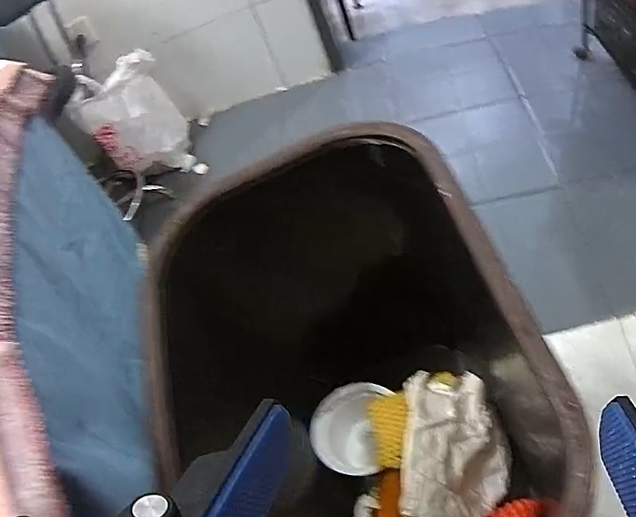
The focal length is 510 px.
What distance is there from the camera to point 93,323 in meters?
0.369

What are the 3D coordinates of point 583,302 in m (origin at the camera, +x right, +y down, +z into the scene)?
(0.430, 0.071, 0.745)

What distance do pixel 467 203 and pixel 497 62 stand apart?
109.6cm

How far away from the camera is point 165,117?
1.313 metres

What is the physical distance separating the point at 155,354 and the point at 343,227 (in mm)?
177

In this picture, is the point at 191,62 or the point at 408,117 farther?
the point at 191,62

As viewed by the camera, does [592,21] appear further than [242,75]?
No

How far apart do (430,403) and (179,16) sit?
47.85 inches

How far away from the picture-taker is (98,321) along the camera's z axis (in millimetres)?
382

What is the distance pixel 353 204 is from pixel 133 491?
25.1cm

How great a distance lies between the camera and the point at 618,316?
70.6 cm

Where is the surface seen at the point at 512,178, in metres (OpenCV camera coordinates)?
(0.380, -0.162, 0.943)

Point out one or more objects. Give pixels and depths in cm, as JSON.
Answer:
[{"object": "blue cushion", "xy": [69, 256], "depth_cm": 39.9}, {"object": "white plastic bag", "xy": [135, 117], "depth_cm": 123.3}, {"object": "white lid", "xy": [344, 429], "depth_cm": 48.2}, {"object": "crumpled beige paper", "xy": [455, 454], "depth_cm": 38.4}, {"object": "dark brown trash bin", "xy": [526, 325], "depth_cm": 21.6}]

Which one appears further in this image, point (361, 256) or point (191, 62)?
point (191, 62)

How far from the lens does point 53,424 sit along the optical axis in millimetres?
235

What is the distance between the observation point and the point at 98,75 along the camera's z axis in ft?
4.368

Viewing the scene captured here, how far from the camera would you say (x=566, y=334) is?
0.727m

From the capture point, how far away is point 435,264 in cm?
38.6
